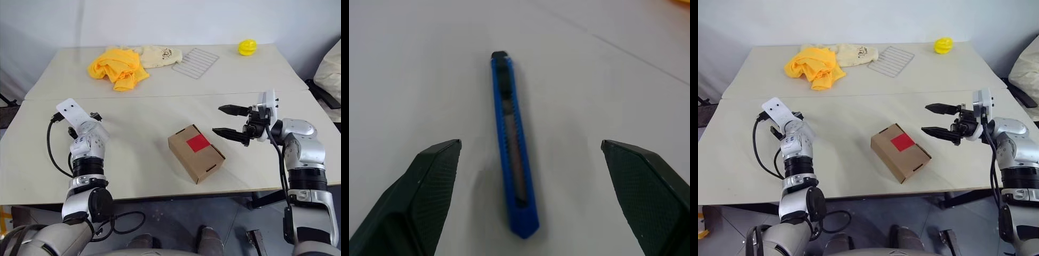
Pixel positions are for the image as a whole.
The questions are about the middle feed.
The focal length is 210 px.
| the blue cutter at pixel (x=511, y=144) camera distance | 122 millimeters. |
| proximity winner the surface at (x=434, y=158) vs the surface at (x=421, y=127) | The surface at (x=434, y=158). |
| which farther the surface at (x=478, y=190) vs the surface at (x=453, y=173) | The surface at (x=478, y=190). |
| the blue cutter at pixel (x=511, y=144) → the surface at (x=521, y=154) length | 8 millimeters. |
